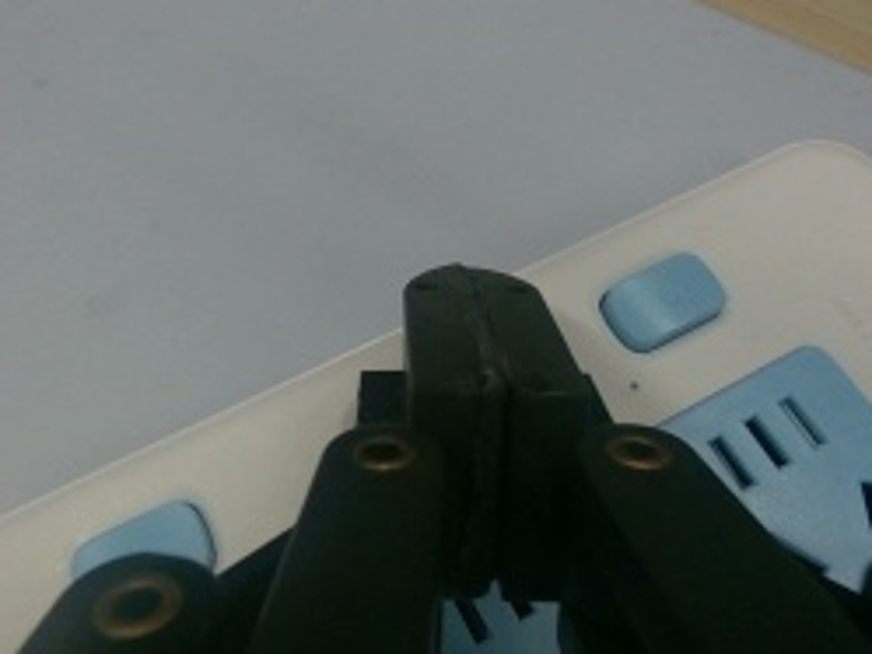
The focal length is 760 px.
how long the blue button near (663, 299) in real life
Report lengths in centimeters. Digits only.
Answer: 2
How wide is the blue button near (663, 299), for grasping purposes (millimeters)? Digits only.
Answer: 11
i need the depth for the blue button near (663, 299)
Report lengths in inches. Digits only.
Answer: 5
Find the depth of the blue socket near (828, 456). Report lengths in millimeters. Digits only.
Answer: 106
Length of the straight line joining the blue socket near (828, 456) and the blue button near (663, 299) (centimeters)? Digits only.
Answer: 3
